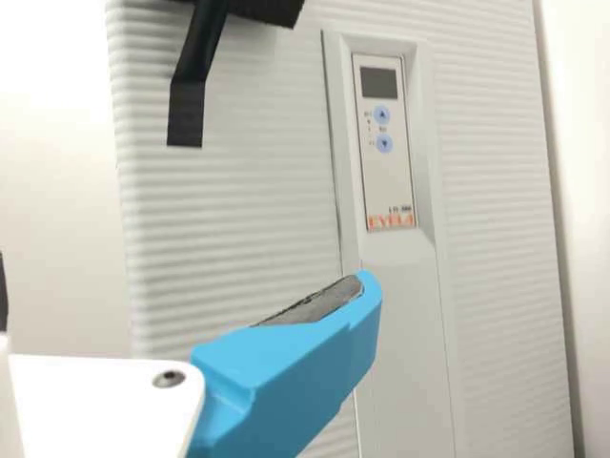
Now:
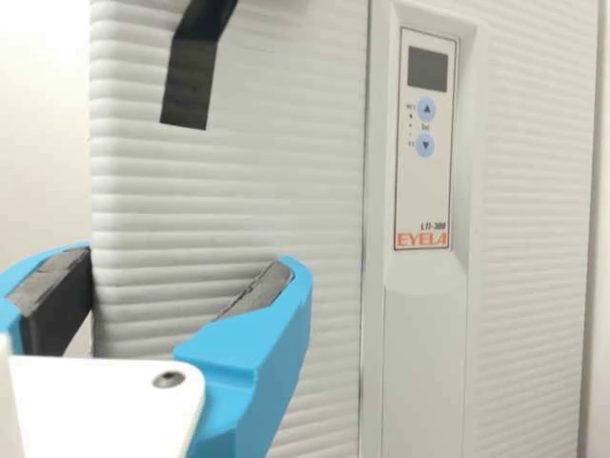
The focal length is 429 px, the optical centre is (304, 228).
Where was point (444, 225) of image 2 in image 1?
[410, 208]
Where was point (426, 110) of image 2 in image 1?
[381, 115]
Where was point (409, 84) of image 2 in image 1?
[364, 96]
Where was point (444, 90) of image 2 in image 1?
[395, 97]
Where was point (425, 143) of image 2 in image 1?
[384, 142]
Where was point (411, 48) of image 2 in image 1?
[362, 68]
